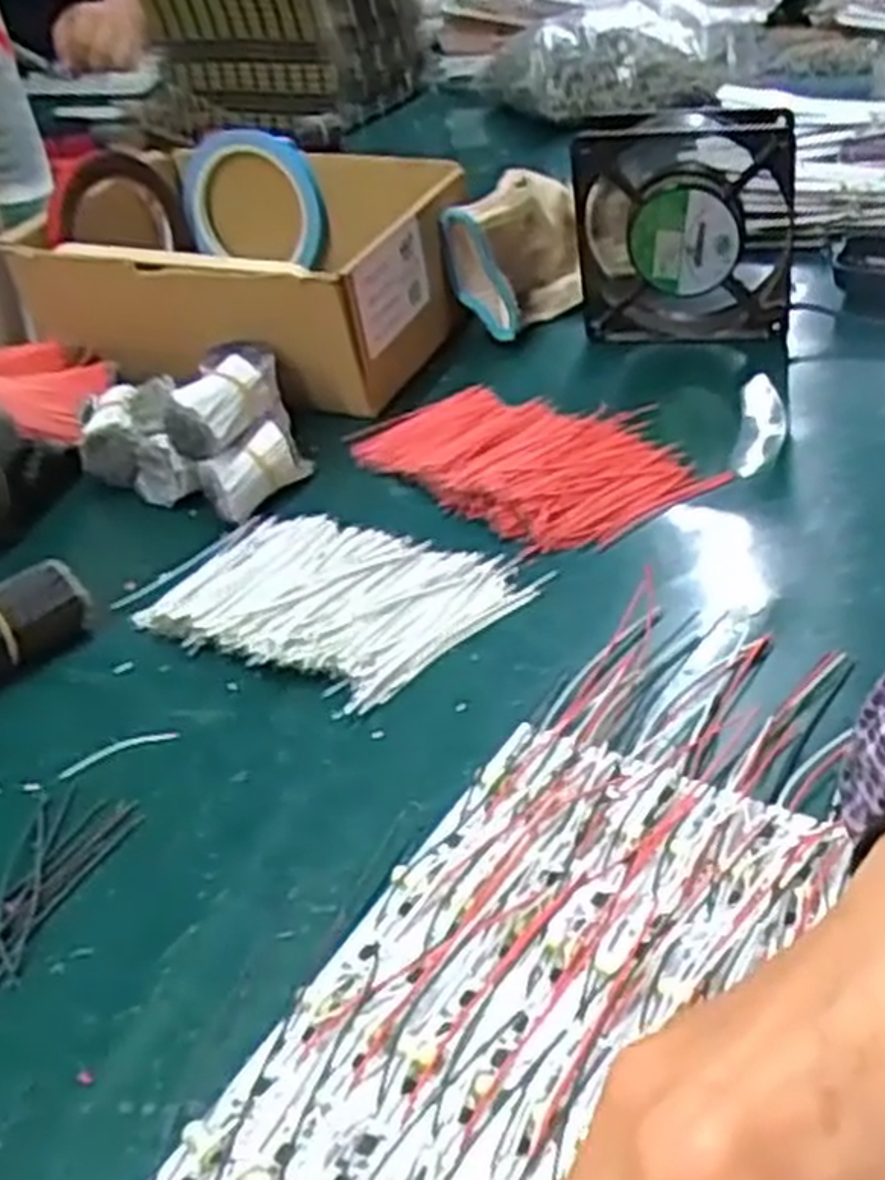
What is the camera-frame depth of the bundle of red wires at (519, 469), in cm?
54.3
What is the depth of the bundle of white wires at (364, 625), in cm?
46.6
